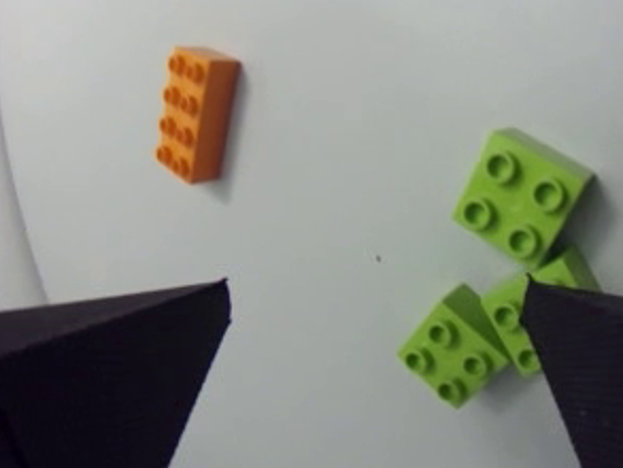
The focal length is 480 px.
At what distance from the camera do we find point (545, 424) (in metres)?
0.158

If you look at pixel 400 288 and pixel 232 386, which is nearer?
pixel 400 288

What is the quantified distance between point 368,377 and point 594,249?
0.115 metres

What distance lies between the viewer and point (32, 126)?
462 mm

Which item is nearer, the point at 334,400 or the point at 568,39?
the point at 568,39

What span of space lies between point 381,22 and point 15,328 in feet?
0.511

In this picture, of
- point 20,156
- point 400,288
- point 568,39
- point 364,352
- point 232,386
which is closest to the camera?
point 568,39

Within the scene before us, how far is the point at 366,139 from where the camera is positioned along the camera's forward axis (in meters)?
0.181

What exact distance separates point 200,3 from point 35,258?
18.36 inches

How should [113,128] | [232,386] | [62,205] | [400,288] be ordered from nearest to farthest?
[400,288] < [232,386] < [113,128] < [62,205]

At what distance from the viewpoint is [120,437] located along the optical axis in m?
0.070

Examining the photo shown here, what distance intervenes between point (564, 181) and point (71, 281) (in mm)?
469

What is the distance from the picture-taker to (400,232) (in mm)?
181

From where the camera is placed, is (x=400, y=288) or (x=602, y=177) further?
(x=400, y=288)

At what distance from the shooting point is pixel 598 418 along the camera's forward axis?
0.069 metres

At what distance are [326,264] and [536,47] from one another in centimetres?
12.4

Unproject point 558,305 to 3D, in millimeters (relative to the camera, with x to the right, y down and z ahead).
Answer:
(50, 16, 89)

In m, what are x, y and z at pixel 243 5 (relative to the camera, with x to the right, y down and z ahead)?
(-0.035, -0.107, 0.210)

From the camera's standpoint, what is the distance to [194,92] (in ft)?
0.707

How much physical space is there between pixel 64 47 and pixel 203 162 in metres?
0.250

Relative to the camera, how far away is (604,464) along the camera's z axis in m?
0.065

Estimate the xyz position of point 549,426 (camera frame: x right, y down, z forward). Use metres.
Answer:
(0.087, 0.076, 0.157)

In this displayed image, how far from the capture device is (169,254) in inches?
11.76
